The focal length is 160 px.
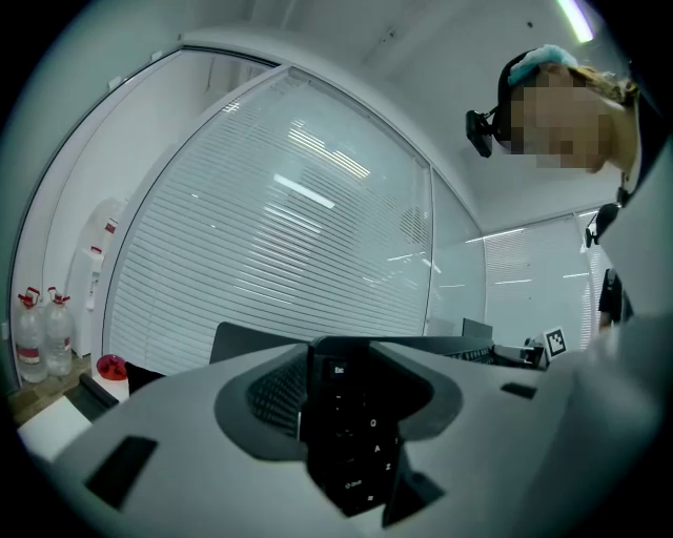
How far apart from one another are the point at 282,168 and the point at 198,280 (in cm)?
45.1

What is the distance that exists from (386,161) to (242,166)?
75.2 cm

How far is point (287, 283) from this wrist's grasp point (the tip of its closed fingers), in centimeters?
38.5

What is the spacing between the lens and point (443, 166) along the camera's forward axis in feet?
3.81

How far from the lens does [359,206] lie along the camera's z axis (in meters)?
0.64

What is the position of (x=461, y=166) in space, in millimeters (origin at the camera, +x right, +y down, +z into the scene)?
(1547, -1260, 1480)

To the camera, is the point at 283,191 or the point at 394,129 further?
the point at 394,129

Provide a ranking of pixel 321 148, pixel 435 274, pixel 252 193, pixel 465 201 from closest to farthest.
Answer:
pixel 252 193
pixel 321 148
pixel 435 274
pixel 465 201

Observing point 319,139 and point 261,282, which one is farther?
point 319,139

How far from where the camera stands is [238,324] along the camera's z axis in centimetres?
37.4

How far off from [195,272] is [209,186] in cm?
26.2

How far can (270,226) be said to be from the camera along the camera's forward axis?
0.46 m

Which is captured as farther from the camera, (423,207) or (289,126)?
(423,207)

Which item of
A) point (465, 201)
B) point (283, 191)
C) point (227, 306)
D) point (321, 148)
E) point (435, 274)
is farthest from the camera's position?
point (465, 201)

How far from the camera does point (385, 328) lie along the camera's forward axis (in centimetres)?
61.7

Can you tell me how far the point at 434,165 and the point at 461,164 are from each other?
102.2 cm

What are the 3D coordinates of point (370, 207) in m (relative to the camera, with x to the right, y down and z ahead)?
(0.148, -0.264, 0.667)

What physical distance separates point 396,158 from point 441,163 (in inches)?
27.82

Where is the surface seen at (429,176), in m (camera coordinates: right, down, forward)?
(0.705, -0.698, 1.013)

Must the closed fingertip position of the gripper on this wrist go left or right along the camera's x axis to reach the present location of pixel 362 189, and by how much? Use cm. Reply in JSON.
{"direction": "right", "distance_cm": 10.4}

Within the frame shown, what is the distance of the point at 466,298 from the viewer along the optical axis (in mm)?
1065

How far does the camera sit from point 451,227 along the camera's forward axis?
3.451 ft

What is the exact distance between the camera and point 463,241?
44.97 inches

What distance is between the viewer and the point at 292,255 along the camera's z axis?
480 millimetres

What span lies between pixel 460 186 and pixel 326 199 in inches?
63.67

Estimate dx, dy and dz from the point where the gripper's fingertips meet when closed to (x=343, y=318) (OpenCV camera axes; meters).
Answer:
(0.013, 0.128, 0.425)

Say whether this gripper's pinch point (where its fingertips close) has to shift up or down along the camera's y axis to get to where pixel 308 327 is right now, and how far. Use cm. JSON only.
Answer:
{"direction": "down", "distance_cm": 13.6}
